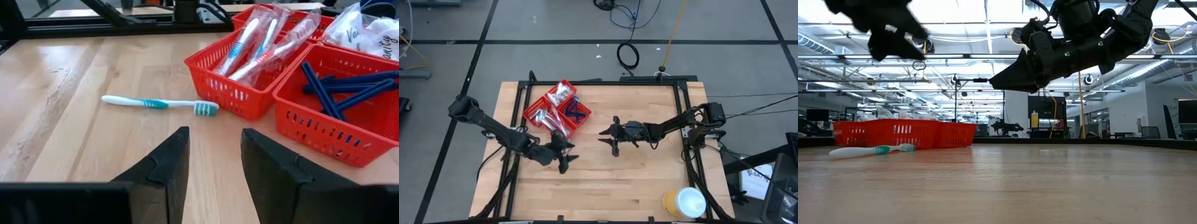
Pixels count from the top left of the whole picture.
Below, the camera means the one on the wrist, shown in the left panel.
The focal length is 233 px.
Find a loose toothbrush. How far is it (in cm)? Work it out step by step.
Pixel: (155, 103)
Endpoints: (101, 99), (218, 109)
Size in the image = √((218 − 101)² + (109 − 99)²) = 117 px
Real size ≈ 15.9 cm
Distance = focal length × real size ÷ size in the image = 233 × 15.9 ÷ 117 = 31.7 cm
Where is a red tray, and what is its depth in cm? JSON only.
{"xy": [248, 95], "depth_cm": 25.5}
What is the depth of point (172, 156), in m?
0.07
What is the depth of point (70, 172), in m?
0.23
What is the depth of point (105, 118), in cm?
29.3
